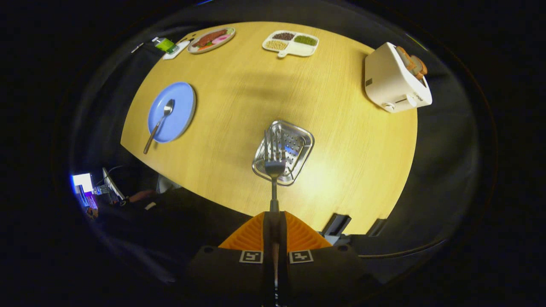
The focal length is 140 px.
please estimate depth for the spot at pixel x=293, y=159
293 mm
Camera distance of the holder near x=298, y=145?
287 mm
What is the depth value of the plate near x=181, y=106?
305 mm
